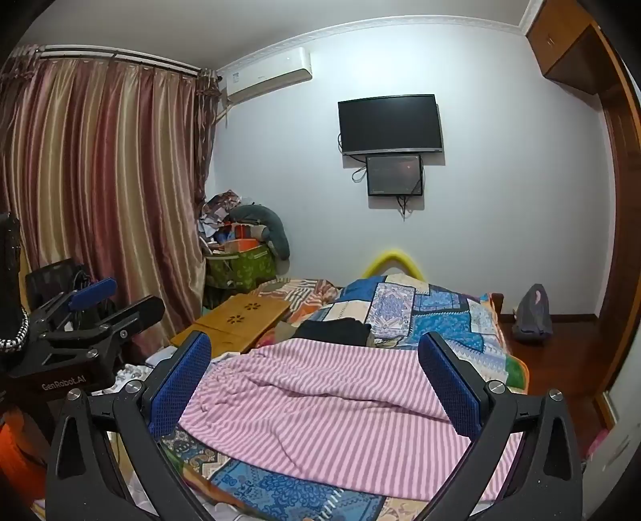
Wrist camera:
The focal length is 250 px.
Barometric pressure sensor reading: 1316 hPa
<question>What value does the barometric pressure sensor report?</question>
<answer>1316 hPa</answer>
<question>Let me know the depth of the surface at (299, 167). Answer in m. Answer in a sentence.</question>
<answer>Measured from the camera, the surface at (299, 167) is 1.9 m away.</answer>
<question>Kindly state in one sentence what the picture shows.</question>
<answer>The picture shows a cluttered bedroom with an unmade bed, viewed from behind a pair of black gripper jaws with blue pads.</answer>
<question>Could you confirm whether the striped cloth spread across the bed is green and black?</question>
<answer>No, the striped cloth on the bed is pink and white.</answer>
<question>Checking: how far is the surface at (307, 263) from my camera right now? Answer in m. Answer in a sentence.</question>
<answer>From the lens, the surface at (307, 263) is about 2.1 m away.</answer>
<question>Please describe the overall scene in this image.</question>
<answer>The photograph shows a bedroom containing a bed covered with colorful patchwork and striped fabrics, with long striped curtains to the left. A dark screen is mounted on the pale far wall, and an air conditioning unit is fixed higher up near the ceiling. Black gripper jaws with blue ridged pads extend into the lower part of the view.</answer>
<question>Measure how far the blue patchwork bedspread at (437, 309) and the surface at (284, 200) are from each other. Answer in m. Answer in a sentence.</question>
<answer>Measured point to point, the blue patchwork bedspread at (437, 309) and the surface at (284, 200) are 1.5 m apart.</answer>
<question>What's the range from the camera to the blue patchwork bedspread at (437, 309)? Answer in m. Answer in a sentence.</question>
<answer>Seen from the camera, the blue patchwork bedspread at (437, 309) lies at a depth of 0.9 m.</answer>
